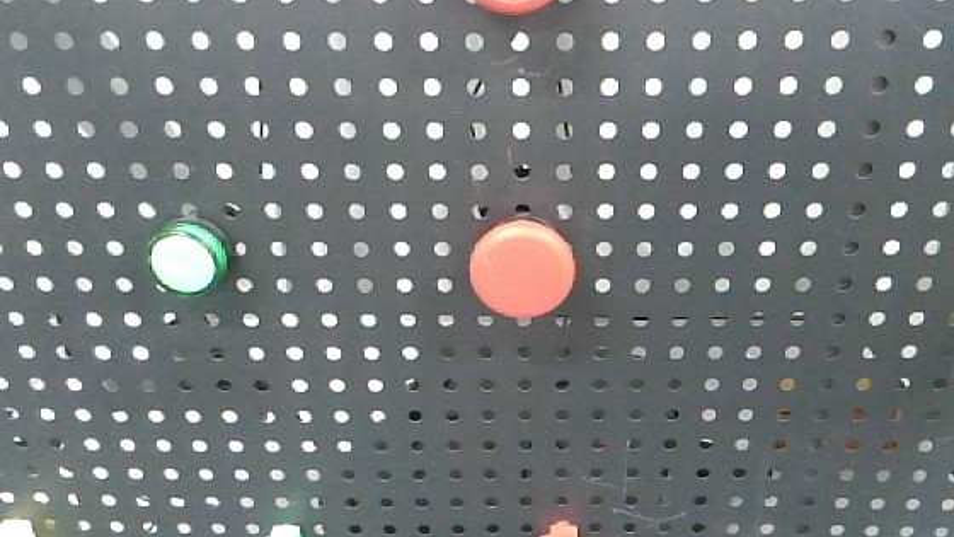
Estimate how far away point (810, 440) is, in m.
0.368
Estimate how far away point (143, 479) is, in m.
0.380
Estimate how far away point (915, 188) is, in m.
0.315
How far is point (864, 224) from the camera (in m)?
0.323
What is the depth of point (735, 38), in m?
0.292
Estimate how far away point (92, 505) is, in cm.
38.8
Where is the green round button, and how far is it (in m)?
(186, 256), 0.316 m
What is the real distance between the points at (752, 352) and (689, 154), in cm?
9.0
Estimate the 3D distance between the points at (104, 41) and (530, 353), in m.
0.194
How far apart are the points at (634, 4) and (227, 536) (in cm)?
29.9
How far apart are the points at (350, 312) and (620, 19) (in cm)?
15.4
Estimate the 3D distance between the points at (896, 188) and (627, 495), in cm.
17.4
